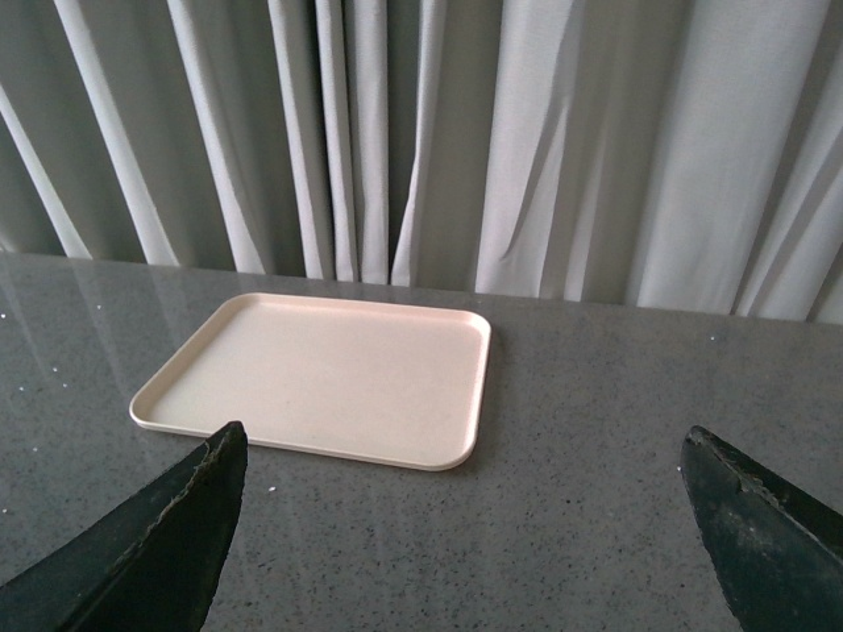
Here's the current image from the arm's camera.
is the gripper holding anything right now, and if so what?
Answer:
nothing, it's empty
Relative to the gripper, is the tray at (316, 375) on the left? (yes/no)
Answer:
Yes
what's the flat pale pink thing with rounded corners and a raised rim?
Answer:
a tray
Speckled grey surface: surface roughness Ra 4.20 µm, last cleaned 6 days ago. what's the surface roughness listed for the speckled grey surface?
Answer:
Ra 4.20 µm
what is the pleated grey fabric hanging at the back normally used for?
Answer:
blocking light or giving privacy
